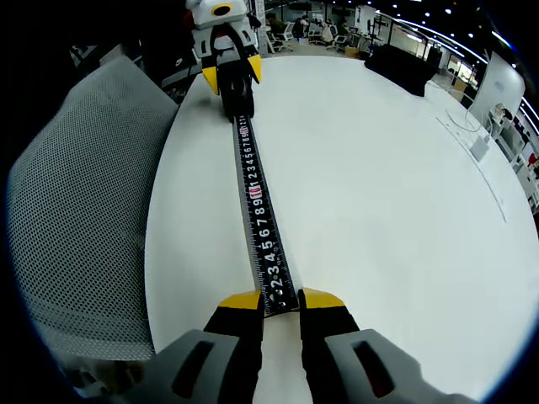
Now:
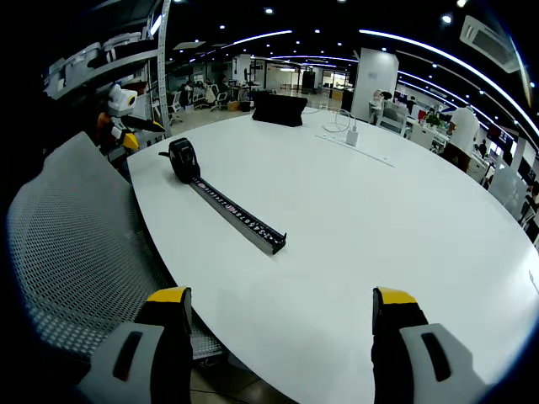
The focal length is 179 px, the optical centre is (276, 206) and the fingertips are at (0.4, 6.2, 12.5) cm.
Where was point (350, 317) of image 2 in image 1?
out of view
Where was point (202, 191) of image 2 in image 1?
[237, 140]
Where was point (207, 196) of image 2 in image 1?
[238, 150]
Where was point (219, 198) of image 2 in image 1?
[251, 158]
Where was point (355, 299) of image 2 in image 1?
out of view
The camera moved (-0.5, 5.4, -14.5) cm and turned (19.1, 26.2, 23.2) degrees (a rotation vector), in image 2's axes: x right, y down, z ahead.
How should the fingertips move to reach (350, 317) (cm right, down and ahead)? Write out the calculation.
Same point in image 1: out of view, so can't triangulate
Depth ≈ 15.8 cm
Right of the camera ≈ 8.2 cm
Down from the camera ≈ 12.3 cm
Offset = (right, down, depth) - fingertips = (8.2, 12.3, 15.8) - (0.4, 6.2, 12.5) = (7.8, 6.1, 3.3) cm
Between the fingers? no
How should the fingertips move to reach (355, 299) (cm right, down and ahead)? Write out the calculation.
Same point in image 1: out of view, so can't triangulate
Depth ≈ 17.5 cm
Right of the camera ≈ 9.3 cm
Down from the camera ≈ 10.9 cm
Offset = (right, down, depth) - fingertips = (9.3, 10.9, 17.5) - (0.4, 6.2, 12.5) = (8.9, 4.7, 5.0) cm
Between the fingers? no
